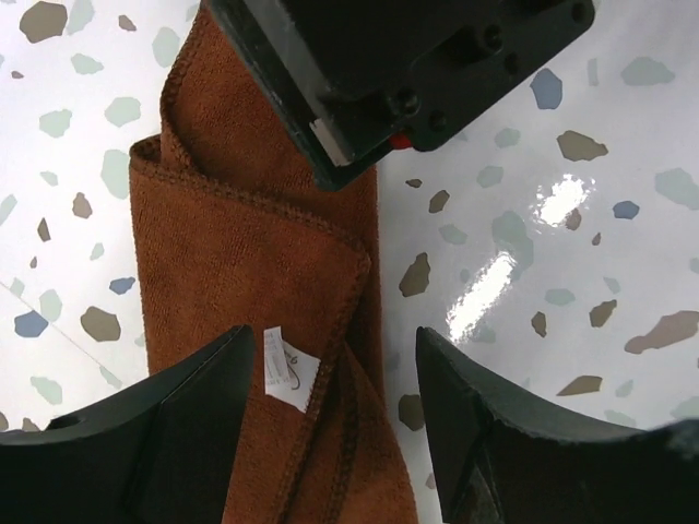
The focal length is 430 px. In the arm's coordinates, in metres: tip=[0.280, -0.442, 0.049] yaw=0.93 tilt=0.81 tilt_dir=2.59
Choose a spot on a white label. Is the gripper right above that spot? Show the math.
White label: at (301, 366)
Where the gripper would land: (334, 333)
Gap right in the image: about -0.013 m
Gap up in the image: about -0.013 m
Image right, in the arm's axes = (cos(yaw), sin(yaw)) = (cos(0.93), sin(0.93)) = (0.598, 0.802)
Image up, in the arm's axes = (-sin(yaw), cos(yaw)) = (-0.802, 0.598)
Move = gap right * image right + gap up * image up = -0.013 * (0.598, 0.802) + (-0.013) * (-0.802, 0.598) = (0.003, -0.018) m
New position = tip + move = (0.280, -0.442) + (0.003, -0.018) = (0.283, -0.460) m
Distance to move = sqrt(0.003^2 + (-0.018)^2) = 0.018 m
Lined up (within 0.02 m)? 0.018 < 0.02, so yes
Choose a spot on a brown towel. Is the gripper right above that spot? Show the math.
Brown towel: at (244, 245)
Where the gripper would land: (334, 333)
Gap right in the image: about -0.035 m
Gap up in the image: about 0.031 m
Image right, in the arm's axes = (cos(yaw), sin(yaw)) = (cos(0.93), sin(0.93)) = (0.598, 0.802)
Image up, in the arm's axes = (-sin(yaw), cos(yaw)) = (-0.802, 0.598)
Move = gap right * image right + gap up * image up = -0.035 * (0.598, 0.802) + 0.031 * (-0.802, 0.598) = (-0.046, -0.010) m
New position = tip + move = (0.280, -0.442) + (-0.046, -0.010) = (0.234, -0.452) m
Distance to move = sqrt((-0.046)^2 + (-0.010)^2) = 0.047 m
Lined up (within 0.02 m)? 0.047 >= 0.02, so no
